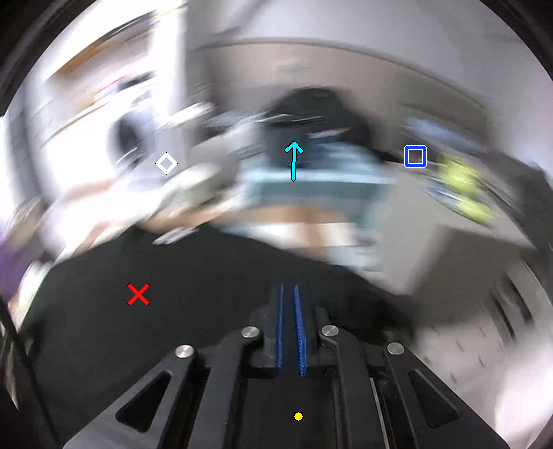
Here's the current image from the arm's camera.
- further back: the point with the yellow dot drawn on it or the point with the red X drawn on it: the point with the red X drawn on it
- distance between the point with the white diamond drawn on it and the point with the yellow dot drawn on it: 2214 mm
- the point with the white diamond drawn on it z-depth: 1777 mm
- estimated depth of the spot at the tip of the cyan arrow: 866 mm
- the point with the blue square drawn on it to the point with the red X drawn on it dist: 2669 mm
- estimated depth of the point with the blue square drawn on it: 1999 mm
